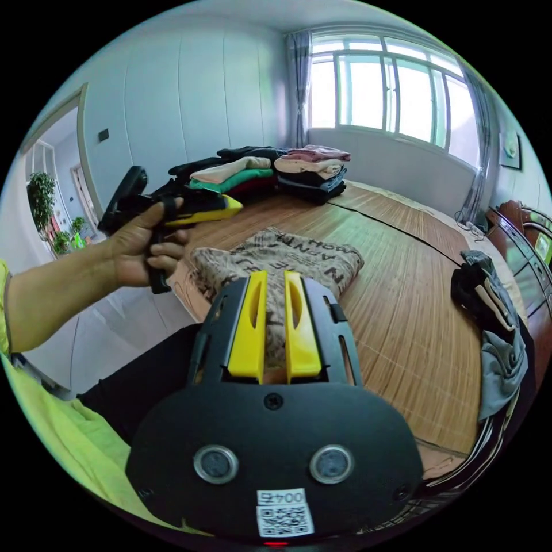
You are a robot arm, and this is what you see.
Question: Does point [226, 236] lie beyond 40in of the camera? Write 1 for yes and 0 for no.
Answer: 0

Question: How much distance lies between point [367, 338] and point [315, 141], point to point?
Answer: about 3160mm

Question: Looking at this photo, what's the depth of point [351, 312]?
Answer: about 373mm

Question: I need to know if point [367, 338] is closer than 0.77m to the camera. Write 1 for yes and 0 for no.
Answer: 1

